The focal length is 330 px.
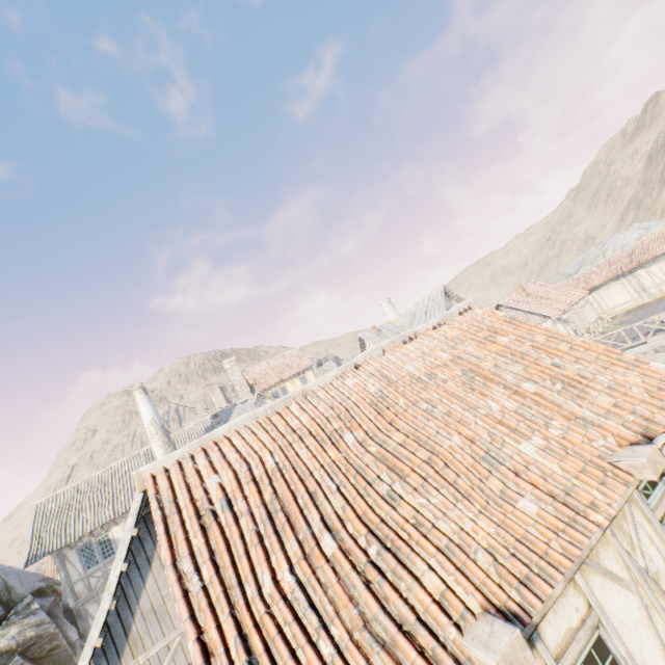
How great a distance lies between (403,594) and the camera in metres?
3.34

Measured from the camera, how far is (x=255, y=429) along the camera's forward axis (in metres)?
5.56

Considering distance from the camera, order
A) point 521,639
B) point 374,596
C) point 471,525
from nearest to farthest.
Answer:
point 521,639
point 374,596
point 471,525

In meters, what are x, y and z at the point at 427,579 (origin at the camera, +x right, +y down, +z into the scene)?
(0.98, 2.54, 3.42)

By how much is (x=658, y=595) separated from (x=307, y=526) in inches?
154

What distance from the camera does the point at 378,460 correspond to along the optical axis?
15.2ft

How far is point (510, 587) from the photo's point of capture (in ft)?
10.7

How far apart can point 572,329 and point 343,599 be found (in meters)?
26.4

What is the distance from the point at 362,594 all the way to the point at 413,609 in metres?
0.50

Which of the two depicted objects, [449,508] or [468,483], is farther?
[468,483]

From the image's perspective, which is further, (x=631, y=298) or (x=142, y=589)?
(x=631, y=298)

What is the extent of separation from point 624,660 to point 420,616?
2.09 metres

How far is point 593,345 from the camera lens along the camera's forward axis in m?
6.34

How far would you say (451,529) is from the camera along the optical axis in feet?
12.4

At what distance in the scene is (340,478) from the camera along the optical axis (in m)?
4.52

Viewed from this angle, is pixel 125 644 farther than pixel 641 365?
No

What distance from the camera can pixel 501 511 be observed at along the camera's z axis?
153 inches

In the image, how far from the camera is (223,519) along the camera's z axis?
4.24 meters

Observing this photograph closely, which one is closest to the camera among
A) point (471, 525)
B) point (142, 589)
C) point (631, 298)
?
point (471, 525)

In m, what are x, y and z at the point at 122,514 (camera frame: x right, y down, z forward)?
(-11.53, 9.99, 18.22)

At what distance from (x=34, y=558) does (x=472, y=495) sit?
2261 cm

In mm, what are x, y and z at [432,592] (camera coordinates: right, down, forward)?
(1002, 2601, 3322)

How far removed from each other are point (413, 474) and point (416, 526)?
0.66m
